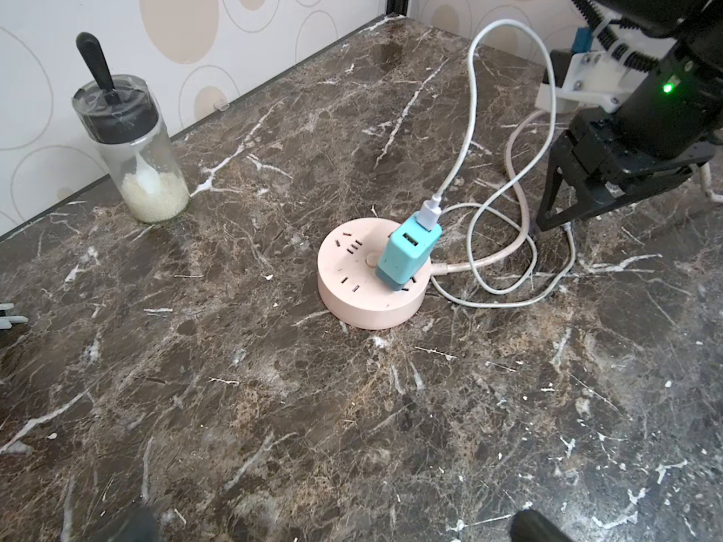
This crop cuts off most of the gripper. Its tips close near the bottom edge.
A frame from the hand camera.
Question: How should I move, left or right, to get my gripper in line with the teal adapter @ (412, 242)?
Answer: Looks like right.

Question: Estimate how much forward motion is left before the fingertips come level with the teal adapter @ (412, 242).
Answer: Around 201 mm to go.

